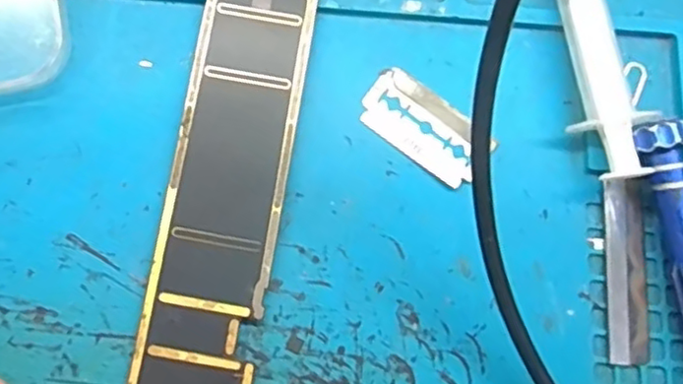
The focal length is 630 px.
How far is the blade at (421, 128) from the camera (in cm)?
20.3
